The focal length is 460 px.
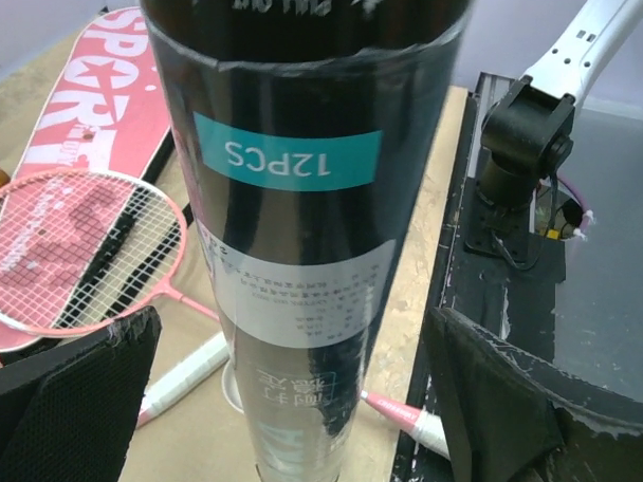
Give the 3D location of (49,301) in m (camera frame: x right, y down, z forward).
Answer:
(-0.256, 0.057, 0.426)

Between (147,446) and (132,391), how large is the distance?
0.950 ft

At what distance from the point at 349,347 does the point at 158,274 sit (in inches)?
14.32

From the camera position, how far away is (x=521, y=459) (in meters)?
0.090

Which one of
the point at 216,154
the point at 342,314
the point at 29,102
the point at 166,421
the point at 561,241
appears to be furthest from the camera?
the point at 29,102

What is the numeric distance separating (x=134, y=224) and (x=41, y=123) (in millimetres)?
222

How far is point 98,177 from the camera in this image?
0.528 meters

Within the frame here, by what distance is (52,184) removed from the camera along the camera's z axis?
522 millimetres

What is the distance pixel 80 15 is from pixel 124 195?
1.794 feet

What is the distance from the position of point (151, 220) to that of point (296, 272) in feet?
1.411

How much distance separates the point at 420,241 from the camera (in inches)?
20.81

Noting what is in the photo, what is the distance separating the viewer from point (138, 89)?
653mm

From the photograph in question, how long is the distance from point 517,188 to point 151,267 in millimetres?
411

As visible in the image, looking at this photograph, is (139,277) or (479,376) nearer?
(479,376)

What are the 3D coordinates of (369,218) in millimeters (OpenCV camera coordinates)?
(11, -5, 105)

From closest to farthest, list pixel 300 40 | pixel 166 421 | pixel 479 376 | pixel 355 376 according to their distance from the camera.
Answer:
1. pixel 300 40
2. pixel 479 376
3. pixel 355 376
4. pixel 166 421

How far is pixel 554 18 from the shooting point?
2.185ft

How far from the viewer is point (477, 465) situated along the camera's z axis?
113 mm

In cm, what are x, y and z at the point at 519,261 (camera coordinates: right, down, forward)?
(21.9, 2.3, 49.9)

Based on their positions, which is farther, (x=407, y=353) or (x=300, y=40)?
(x=407, y=353)

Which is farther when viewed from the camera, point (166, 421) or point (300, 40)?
point (166, 421)

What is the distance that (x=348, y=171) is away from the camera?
91 mm

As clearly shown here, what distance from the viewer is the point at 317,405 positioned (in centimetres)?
18.3
